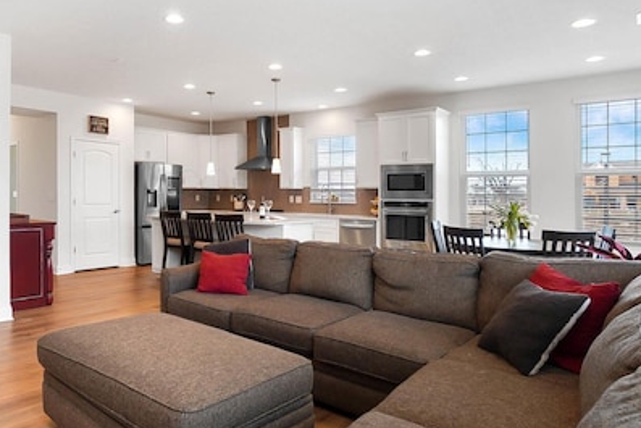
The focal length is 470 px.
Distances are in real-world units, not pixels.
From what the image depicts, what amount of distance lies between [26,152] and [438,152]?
618 centimetres

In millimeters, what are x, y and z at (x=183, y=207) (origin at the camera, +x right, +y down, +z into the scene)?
(-2698, -128, 8838)

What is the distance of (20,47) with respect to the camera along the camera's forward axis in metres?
4.18

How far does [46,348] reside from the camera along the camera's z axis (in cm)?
224

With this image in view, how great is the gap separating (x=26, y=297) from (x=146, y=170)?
3.24m

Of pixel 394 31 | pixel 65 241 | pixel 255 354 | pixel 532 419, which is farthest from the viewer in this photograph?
pixel 65 241

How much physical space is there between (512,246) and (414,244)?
7.84 feet

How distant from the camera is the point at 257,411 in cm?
186

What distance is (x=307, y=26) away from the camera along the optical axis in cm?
398

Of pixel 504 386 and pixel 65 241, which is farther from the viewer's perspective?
pixel 65 241

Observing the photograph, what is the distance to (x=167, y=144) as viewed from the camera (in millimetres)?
8049

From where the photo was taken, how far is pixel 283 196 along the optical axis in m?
8.74

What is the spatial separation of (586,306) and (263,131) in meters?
6.77

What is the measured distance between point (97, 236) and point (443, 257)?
18.3ft

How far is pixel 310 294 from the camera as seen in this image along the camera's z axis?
340 cm

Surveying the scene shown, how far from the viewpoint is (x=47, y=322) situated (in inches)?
161

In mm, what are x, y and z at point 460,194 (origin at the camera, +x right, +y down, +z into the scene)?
(1917, -296, 7006)

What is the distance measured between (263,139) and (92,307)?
181 inches

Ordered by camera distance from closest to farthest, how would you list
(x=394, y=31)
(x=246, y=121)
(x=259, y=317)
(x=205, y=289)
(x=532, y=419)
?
1. (x=532, y=419)
2. (x=259, y=317)
3. (x=205, y=289)
4. (x=394, y=31)
5. (x=246, y=121)

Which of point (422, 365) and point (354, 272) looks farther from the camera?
point (354, 272)

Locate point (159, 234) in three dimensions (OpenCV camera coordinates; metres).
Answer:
(-2.22, 0.29, 6.17)

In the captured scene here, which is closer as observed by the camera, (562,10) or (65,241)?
(562,10)

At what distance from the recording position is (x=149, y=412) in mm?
1675
